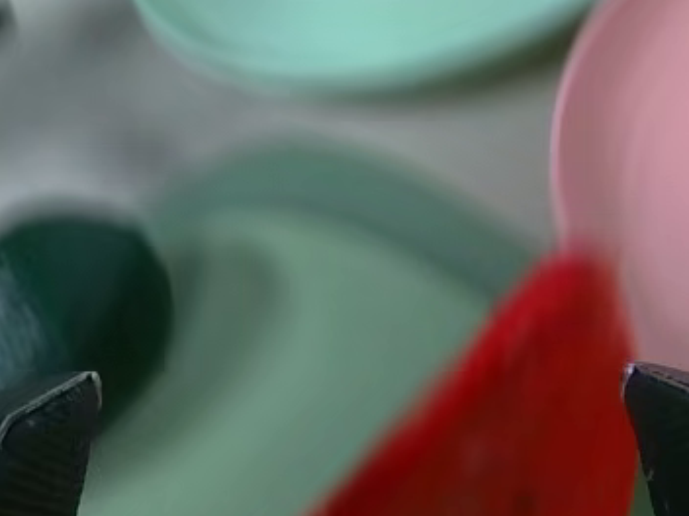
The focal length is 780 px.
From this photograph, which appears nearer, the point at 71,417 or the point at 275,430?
the point at 71,417

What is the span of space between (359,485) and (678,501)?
0.038 metres

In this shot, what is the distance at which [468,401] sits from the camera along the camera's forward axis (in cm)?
10.7

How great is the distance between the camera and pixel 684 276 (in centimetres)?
17.8

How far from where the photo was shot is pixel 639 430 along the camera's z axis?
99 millimetres

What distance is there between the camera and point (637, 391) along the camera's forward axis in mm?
99

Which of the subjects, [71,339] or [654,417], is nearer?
[654,417]

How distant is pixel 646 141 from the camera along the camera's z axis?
196 millimetres

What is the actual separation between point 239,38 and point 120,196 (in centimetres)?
6.5

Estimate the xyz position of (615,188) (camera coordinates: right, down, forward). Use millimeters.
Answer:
(63, -16, 190)

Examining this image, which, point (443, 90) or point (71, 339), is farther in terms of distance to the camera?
point (443, 90)

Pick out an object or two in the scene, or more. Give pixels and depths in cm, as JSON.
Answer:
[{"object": "avocado", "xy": [38, 343], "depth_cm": 17.5}]

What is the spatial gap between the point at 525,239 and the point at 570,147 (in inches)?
0.95

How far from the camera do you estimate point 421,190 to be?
0.699 ft

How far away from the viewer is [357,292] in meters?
0.205

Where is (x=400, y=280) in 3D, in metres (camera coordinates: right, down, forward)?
(0.014, 0.006, 0.202)

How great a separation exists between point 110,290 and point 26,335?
2.3 cm

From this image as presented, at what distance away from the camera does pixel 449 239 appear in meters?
0.203
